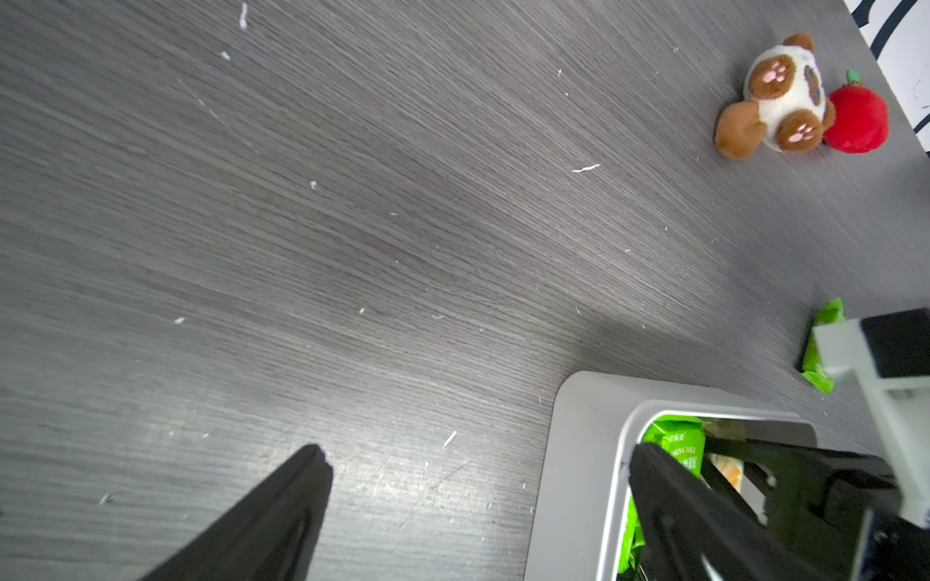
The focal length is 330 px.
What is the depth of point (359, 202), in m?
0.155
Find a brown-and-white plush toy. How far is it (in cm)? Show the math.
Position in the image: (786, 114)
Opposite edges: (720, 118), (822, 86)
Apparent size = √((822 - 720)² + (118 - 86)²) = 107 px
Real size ≈ 8.2 cm
Depth = focal length · real size / apparent size = 330 · 8.2 / 107 = 25.3 cm
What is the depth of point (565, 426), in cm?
19.2
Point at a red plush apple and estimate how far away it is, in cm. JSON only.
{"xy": [850, 129], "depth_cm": 30.9}
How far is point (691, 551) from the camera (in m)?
0.078
